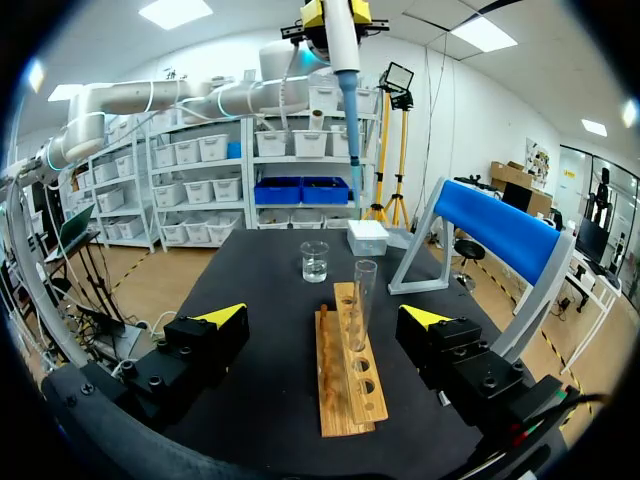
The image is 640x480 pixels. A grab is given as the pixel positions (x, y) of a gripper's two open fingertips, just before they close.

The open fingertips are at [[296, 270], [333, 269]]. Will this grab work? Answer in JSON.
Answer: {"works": false, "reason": "slips"}

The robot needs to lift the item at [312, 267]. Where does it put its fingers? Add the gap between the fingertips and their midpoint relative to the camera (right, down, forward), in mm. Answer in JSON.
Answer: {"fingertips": [[296, 257], [332, 258]], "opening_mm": 85, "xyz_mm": [-23, 56, 500]}

